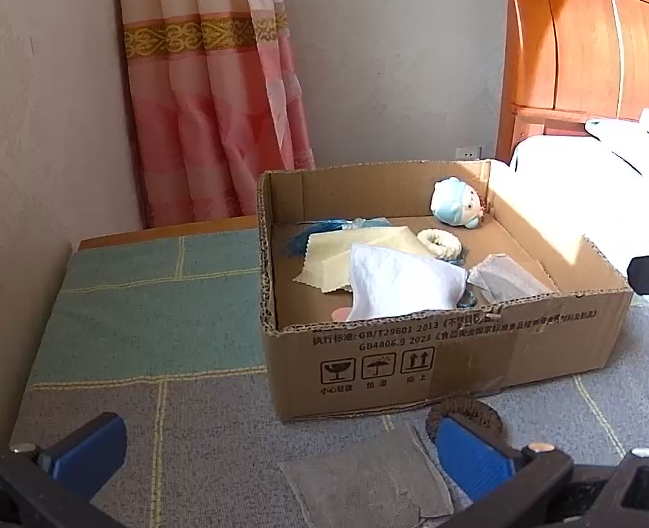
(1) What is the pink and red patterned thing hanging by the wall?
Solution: It is a curtain with a gold decorative band.
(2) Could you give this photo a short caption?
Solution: A robot's grippers wait beside a carton of cloths and small items in a sunlit room.
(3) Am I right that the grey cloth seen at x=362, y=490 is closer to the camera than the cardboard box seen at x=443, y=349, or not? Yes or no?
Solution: yes
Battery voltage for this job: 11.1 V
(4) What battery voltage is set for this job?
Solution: 11.1 V
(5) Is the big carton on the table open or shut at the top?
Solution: Open
